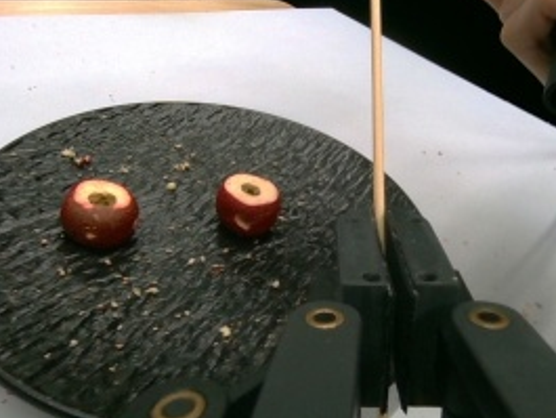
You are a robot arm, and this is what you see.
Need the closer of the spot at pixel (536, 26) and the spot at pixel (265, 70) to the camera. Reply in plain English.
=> The spot at pixel (536, 26) is nearer.
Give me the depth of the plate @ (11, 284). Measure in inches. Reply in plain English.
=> The plate @ (11, 284) sits about 6.7 inches away.
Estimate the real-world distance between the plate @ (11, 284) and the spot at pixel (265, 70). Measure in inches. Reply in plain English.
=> ~11.7 inches
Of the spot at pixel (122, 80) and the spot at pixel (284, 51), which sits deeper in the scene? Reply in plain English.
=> The spot at pixel (284, 51) is further away.
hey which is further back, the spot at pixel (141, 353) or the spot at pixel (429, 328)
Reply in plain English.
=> My answer is the spot at pixel (141, 353).
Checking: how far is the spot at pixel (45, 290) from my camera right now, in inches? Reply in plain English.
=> Close to 6.8 inches.
